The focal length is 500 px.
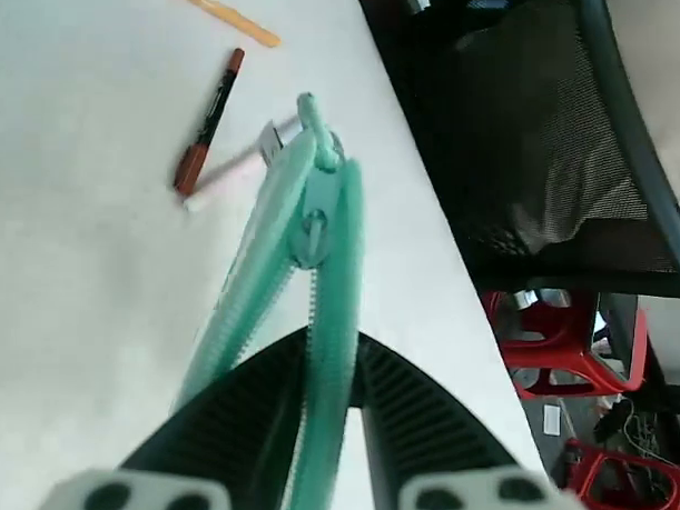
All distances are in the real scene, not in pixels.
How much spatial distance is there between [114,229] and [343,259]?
0.854 feet

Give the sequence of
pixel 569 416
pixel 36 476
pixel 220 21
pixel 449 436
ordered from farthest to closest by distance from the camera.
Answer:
pixel 569 416 > pixel 220 21 > pixel 36 476 > pixel 449 436

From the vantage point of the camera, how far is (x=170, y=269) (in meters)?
0.353

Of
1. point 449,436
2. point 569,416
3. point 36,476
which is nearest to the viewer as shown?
point 449,436

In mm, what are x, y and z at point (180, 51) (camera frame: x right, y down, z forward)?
(-121, -155, 387)

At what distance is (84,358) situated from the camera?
0.315 metres

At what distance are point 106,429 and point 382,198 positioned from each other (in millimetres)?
296

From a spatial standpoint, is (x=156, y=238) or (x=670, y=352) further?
(x=670, y=352)

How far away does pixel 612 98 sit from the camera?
488mm

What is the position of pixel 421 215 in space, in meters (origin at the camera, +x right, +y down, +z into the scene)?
(0.082, -0.041, 0.506)

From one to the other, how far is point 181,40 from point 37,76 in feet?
0.356

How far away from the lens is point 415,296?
48.3 centimetres

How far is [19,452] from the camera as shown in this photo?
0.947 ft

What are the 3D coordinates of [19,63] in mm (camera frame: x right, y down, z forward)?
(-201, -120, 321)

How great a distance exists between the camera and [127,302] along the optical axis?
33.4 centimetres

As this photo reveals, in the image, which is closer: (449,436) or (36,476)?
(449,436)

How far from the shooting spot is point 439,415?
0.320 feet

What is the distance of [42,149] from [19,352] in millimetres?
125

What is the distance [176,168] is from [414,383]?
12.04 inches

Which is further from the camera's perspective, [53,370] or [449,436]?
[53,370]

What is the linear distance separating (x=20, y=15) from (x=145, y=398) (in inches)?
10.24

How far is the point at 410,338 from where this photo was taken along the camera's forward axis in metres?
0.470

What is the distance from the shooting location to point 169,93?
37.5cm
